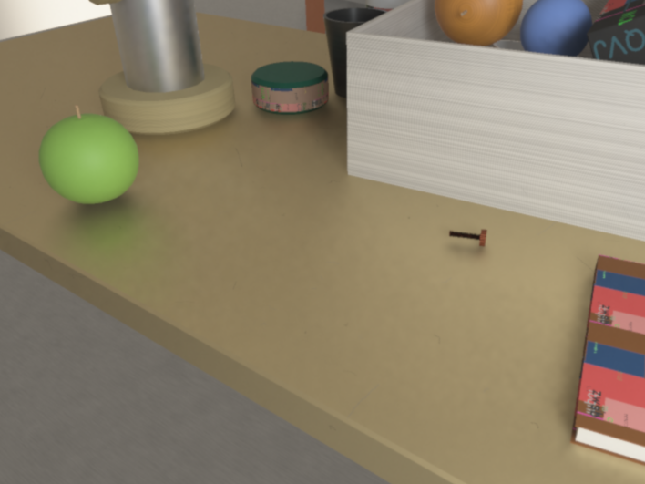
Input: For my depth test, please say which of point (524, 199) and the can at (290, 87) is the farther object.
Output: can at (290, 87)
Input: For my depth test, please say which of point (293, 103) and the bolt at (471, 236) is the farther object.
Output: point (293, 103)
Input: For my depth test, please say which of point (563, 400) and the ball at (556, 25) is the farther object.
Output: ball at (556, 25)
Input: For my depth test, please say which of point (312, 55) and point (580, 189) is the farther object.
Output: point (312, 55)
Input: Give me the depth of point (508, 119). Use cm. Number only.
Output: 42.5
